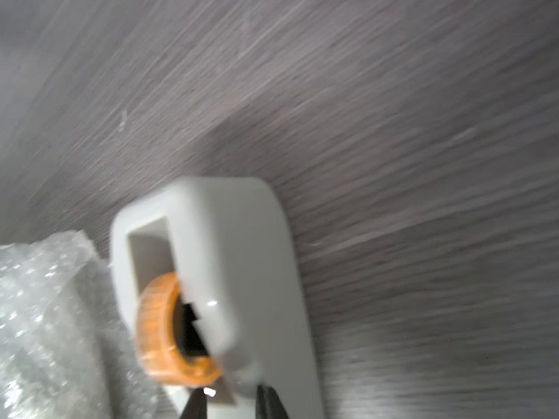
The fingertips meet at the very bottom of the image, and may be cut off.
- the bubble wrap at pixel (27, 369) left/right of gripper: left
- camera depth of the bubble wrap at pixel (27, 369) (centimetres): 15
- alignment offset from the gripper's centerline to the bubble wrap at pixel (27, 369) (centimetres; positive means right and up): -11, -4
